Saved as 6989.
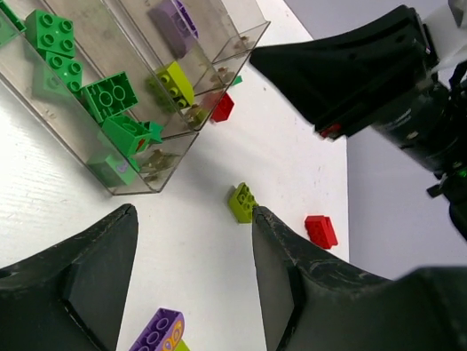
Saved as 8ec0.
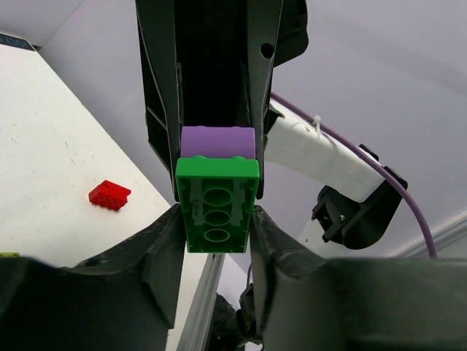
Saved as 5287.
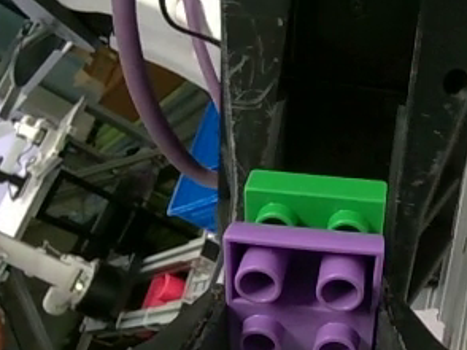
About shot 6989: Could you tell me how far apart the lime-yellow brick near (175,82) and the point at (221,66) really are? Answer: ~3.5 in
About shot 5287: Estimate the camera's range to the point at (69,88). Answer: ~172.5 in
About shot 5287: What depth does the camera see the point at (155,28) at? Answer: ~18.2 in
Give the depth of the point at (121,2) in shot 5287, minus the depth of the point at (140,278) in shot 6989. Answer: -4.8 in
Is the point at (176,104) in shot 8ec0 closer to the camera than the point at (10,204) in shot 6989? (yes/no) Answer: yes
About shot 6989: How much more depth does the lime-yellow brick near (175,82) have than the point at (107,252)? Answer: ~10.4 in
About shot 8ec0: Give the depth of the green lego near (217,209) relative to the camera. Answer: ~4.9 in
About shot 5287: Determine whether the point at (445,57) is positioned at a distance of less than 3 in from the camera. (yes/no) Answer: no
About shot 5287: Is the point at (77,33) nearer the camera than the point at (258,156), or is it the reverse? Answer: the point at (258,156)
